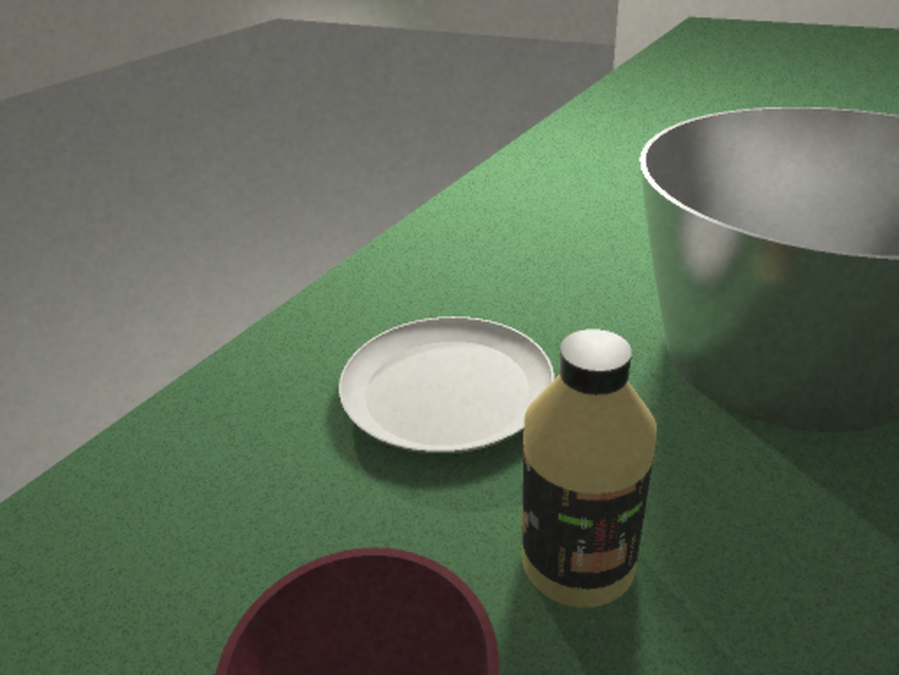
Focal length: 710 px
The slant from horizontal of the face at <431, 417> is 0 deg.
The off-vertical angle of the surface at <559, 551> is 0 deg.
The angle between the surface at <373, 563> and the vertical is 8 deg.
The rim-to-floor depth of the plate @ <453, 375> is 12 mm.
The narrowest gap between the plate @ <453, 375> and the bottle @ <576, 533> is 56 mm.
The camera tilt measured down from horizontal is 35 deg.
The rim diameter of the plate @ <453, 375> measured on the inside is 146 mm.
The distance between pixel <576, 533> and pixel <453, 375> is 205 mm.
